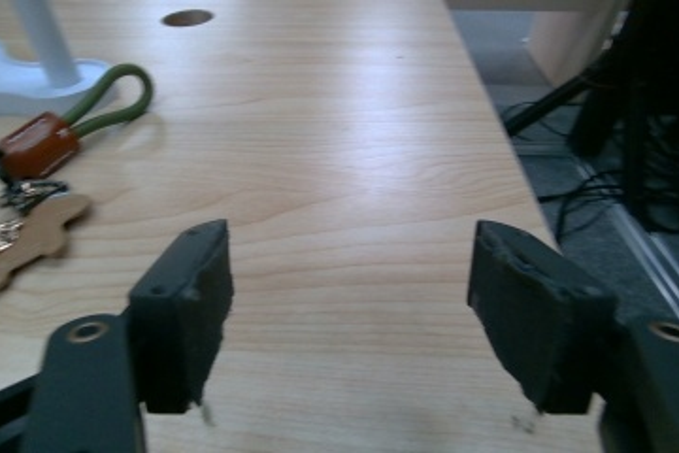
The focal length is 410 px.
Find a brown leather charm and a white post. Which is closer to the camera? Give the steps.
Brown leather charm: pixel (42, 146), depth ≈ 20.9 cm
White post: pixel (44, 33), depth ≈ 24.4 cm
Compare the depths: 20.9 < 24.4
Closer: brown leather charm
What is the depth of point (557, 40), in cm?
165.0
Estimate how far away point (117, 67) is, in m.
0.27
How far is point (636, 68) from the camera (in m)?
1.09
